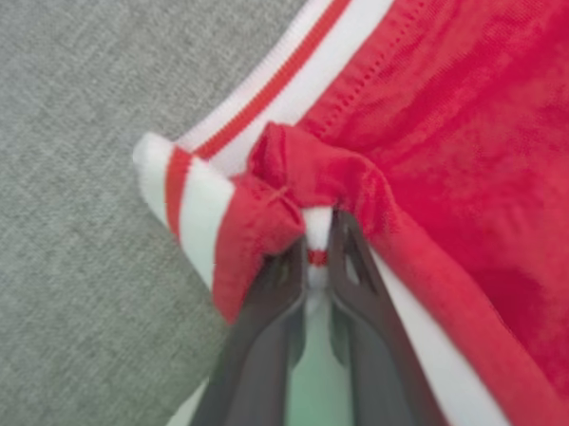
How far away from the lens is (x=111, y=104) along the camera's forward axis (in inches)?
4.07

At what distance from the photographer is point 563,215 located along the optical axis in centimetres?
9.0

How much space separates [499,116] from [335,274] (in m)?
0.049

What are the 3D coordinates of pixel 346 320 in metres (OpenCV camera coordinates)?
(0.010, 0.017, 0.075)

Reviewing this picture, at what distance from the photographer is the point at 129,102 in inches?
4.05

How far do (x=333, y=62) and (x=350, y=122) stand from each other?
0.044 ft

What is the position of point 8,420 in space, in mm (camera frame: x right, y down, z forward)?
(-61, 46, 104)

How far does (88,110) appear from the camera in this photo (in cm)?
10.4

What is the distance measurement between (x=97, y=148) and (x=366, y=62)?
6.2 centimetres

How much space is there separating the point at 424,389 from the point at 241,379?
0.025 m

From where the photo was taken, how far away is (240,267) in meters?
0.087

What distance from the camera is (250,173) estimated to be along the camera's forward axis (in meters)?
0.096

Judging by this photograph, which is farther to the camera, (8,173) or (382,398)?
(8,173)

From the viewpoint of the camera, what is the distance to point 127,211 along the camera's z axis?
10.2 cm

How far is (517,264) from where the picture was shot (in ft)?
0.296

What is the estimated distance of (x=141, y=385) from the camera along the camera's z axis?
3.98 inches

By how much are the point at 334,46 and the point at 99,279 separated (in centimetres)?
7.1

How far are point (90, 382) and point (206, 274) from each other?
38 mm

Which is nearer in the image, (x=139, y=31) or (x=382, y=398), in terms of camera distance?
(x=382, y=398)

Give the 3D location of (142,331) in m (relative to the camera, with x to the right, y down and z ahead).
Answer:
(-0.030, 0.025, 0.101)
